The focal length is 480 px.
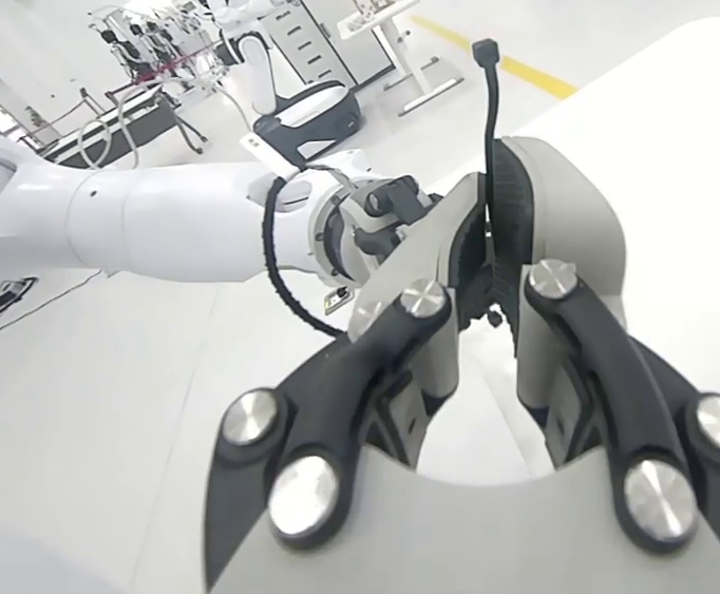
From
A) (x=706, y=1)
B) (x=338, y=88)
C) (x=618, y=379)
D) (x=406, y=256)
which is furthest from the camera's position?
(x=338, y=88)

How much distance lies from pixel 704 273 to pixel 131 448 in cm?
205.7

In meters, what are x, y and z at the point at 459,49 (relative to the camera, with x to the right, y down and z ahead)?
(0.673, -1.768, 3.055)

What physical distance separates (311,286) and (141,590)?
946mm

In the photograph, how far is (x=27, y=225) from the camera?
43.6 cm

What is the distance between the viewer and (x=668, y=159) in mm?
440

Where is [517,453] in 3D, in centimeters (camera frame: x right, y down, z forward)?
(12.1, 11.5, 37.9)

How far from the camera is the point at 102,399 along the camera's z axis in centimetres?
247.8

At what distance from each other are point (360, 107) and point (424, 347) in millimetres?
3537

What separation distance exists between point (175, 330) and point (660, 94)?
2379 mm

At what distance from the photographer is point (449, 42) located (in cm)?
331.6

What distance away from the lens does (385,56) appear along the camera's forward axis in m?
3.50

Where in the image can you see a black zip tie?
(493, 91)

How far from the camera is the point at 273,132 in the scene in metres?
2.88

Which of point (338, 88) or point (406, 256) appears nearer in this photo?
point (406, 256)

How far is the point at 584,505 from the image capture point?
0.06 m

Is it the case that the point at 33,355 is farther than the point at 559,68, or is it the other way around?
the point at 33,355

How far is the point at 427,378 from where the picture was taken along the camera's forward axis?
0.09 m
